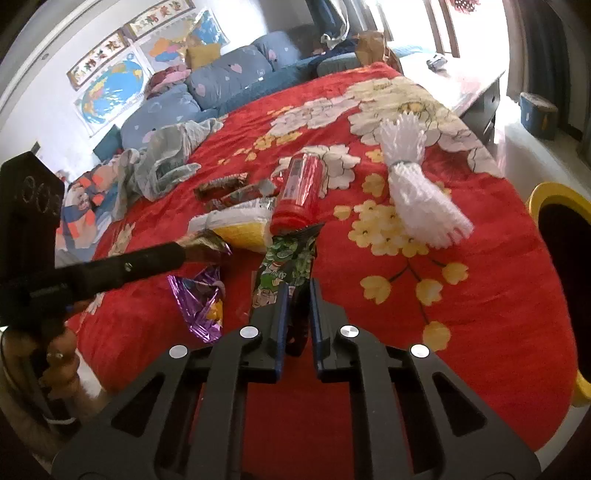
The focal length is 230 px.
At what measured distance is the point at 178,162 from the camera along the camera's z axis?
1.412 feet

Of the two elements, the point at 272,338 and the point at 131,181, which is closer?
the point at 272,338

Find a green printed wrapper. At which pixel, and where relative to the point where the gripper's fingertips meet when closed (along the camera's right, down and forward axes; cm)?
(288,258), offset (-0.5, -2.2, 0.9)

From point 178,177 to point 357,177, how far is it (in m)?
0.36

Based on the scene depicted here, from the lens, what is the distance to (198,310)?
14.3cm

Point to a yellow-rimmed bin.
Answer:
(554, 191)

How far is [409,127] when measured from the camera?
0.563 feet

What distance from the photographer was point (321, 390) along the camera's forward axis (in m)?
0.10

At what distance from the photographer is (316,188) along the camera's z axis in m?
0.19

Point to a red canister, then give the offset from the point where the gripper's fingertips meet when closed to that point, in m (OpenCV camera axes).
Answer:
(299, 191), offset (0.002, -0.071, 0.049)

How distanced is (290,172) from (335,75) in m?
0.49

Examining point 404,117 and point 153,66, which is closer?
point 404,117

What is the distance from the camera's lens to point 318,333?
3.08 inches

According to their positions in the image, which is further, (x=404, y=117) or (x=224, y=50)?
(x=224, y=50)

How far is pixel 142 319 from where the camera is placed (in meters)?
0.19

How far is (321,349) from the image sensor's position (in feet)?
0.24

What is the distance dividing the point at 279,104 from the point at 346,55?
1526mm

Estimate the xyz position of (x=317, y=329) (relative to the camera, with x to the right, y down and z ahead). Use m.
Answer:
(0.008, 0.035, 0.080)

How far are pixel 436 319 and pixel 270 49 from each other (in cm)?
299.6

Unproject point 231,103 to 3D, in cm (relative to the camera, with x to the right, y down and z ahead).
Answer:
(-56.5, -115.5, 171.0)
